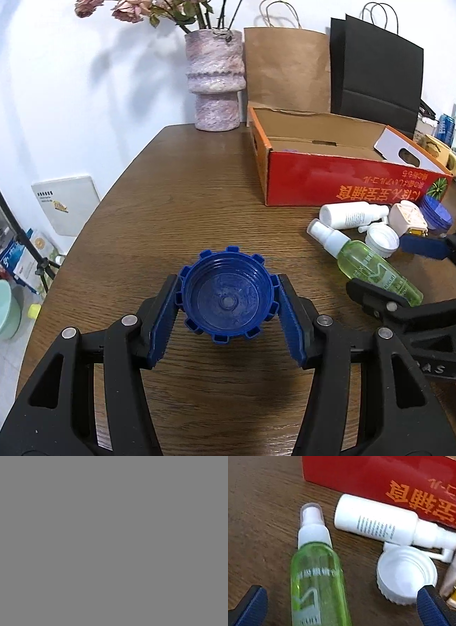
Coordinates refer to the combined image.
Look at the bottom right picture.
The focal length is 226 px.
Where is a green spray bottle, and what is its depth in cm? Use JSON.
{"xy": [322, 617], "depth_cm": 10.0}
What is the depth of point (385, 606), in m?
0.138
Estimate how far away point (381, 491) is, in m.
0.189
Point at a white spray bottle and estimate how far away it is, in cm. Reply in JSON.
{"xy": [382, 521], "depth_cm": 15.7}
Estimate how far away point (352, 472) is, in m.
0.189
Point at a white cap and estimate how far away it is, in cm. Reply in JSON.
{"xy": [404, 577], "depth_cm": 13.6}
